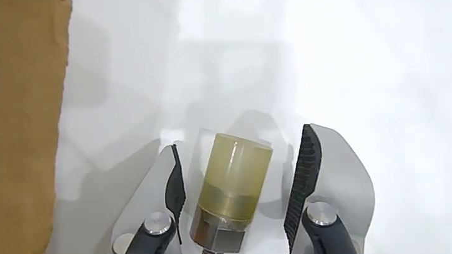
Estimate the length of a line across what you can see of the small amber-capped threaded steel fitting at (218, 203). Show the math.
Physical size ≈ 2.3 cm
Edge pixels: (198, 198), (253, 213)
Apparent size = √((253 - 198)² + (213 - 198)²) = 57 px
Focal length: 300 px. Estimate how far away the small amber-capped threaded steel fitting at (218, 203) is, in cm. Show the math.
Distance from the camera = focal length · physical size / apparent size = 300 · 2.3 / 57 = 12.1 cm
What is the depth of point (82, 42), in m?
0.126
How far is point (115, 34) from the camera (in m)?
0.126
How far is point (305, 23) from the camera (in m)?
0.132
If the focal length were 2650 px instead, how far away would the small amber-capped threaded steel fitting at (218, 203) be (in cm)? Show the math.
Distance from the camera = focal length · physical size / apparent size = 2650 · 2.3 / 57 = 106.9 cm
